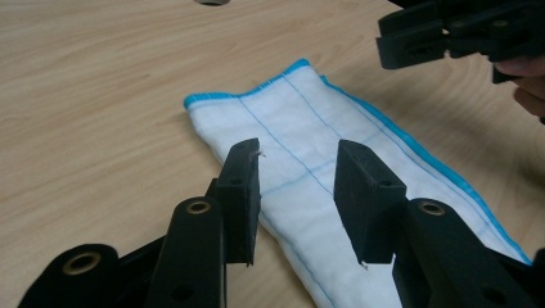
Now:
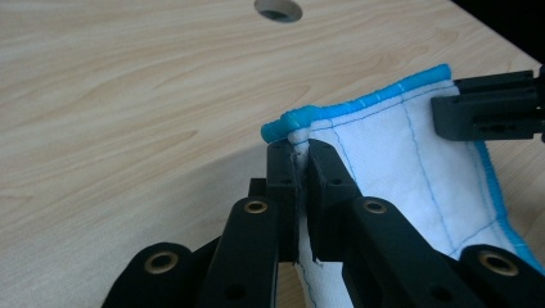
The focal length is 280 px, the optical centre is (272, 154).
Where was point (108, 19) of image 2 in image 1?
[73, 13]
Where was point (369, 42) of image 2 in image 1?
[285, 14]
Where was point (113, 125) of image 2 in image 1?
[85, 75]
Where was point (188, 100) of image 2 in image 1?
[141, 57]
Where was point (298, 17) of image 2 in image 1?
[226, 2]
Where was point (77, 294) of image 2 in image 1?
[69, 165]
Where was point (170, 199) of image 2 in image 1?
[131, 113]
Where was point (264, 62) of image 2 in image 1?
[199, 31]
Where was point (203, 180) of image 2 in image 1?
[156, 101]
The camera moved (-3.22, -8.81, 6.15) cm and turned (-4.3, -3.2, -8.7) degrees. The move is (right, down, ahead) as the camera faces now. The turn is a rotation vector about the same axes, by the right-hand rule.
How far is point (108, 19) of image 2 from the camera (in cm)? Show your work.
Match in image 1: (73, 13)
Lens distortion: small
Corrected for the turn = (73, 13) rotated by (4.3, 3.2, 8.7) degrees = (112, -37)
Disparity in y = -37 - 19 = -56 px
Pixels from centre = -37 - 154 = -191 px
Depth = (focal length × move down - pixels from centre × move ahead) / disparity = (280 × (-8.81) - (-191) × 6.15) / (-56) = (-2466.8 - (-1174.65)) / (-56) = -1292.15 / (-56) = 23.1 cm
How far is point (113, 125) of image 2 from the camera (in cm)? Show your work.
Match in image 1: (85, 75)
Lens distortion: small
Corrected for the turn = (85, 75) rotated by (4.3, 3.2, 8.7) degrees = (117, 29)
Disparity in y = 29 - 125 = -96 px
Pixels from centre = 29 - 154 = -125 px
Depth = (focal length × move down - pixels from centre × move ahead) / disparity = (280 × (-8.81) - (-125) × 6.15) / (-96) = (-2466.8 - (-768.75)) / (-96) = -1698.05 / (-96) = 17.7 cm
